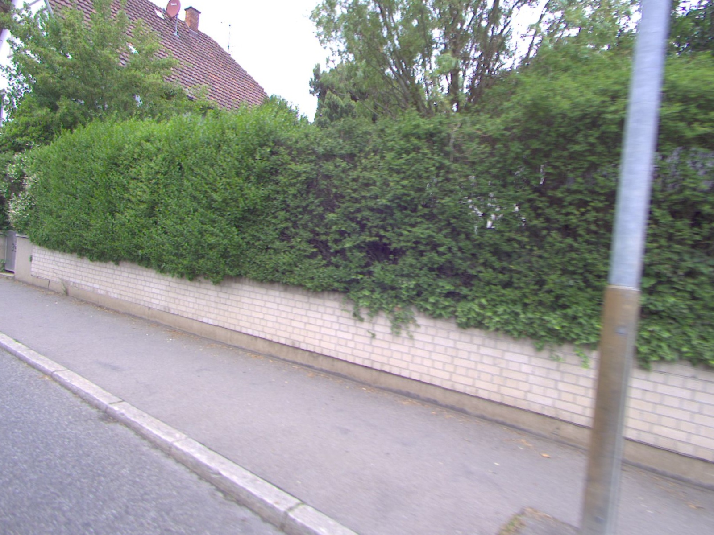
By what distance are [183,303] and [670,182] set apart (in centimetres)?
662

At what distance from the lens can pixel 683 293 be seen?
3.35 metres

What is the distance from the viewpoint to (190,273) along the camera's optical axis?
6903 millimetres

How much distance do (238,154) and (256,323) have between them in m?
2.21

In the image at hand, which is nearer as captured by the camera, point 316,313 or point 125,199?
point 316,313

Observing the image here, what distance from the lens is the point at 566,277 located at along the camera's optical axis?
381 centimetres

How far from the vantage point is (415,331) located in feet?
15.6

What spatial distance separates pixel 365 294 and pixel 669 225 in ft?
9.74

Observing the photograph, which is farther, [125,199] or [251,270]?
[125,199]

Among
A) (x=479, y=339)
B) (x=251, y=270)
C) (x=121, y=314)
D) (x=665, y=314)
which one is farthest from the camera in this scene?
(x=121, y=314)

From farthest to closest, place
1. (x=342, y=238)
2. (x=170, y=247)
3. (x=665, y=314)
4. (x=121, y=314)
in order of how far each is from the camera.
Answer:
(x=121, y=314) → (x=170, y=247) → (x=342, y=238) → (x=665, y=314)

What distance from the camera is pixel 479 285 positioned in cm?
430

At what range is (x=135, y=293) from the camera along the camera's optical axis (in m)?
7.97

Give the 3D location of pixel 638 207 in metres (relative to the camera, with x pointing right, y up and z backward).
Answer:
(1.41, 0.29, -2.17)

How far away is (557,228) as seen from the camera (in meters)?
4.04

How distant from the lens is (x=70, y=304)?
326 inches

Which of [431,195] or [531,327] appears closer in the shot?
[531,327]

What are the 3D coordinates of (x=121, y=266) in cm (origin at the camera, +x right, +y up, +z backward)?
(-432, 1, -824)

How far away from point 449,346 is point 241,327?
3.19 meters

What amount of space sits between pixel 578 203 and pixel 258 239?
12.7 feet

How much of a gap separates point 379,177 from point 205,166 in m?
2.74

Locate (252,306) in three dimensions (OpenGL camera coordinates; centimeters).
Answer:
(-147, -54, -624)

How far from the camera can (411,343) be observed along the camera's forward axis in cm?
478
